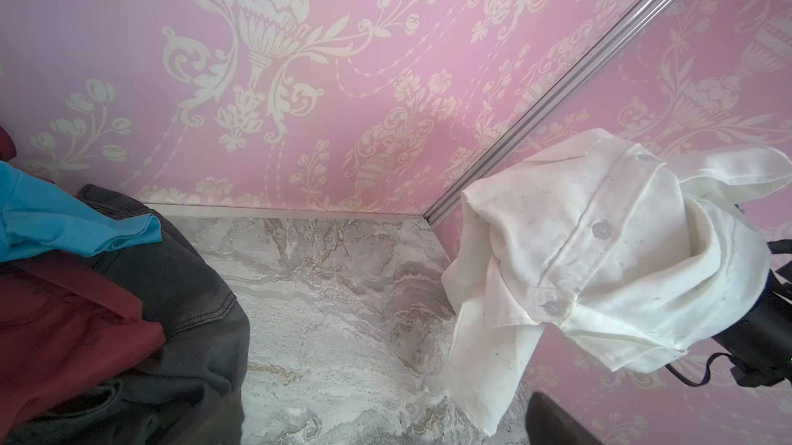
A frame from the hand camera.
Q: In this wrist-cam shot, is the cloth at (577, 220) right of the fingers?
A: Yes
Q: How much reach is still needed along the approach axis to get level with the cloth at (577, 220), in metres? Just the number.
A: 0.173
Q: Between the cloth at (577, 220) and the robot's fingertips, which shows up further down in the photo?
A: The robot's fingertips
